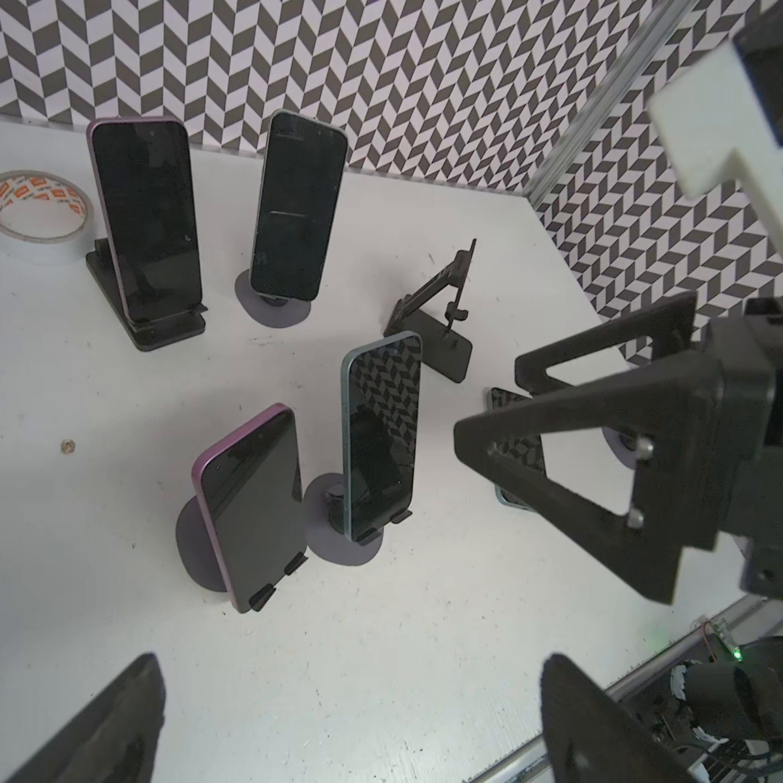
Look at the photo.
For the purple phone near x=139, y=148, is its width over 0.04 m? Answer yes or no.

yes

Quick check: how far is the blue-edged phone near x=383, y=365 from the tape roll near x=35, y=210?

0.40 m

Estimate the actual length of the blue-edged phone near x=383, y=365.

0.15 m

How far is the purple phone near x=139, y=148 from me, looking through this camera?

0.32 m

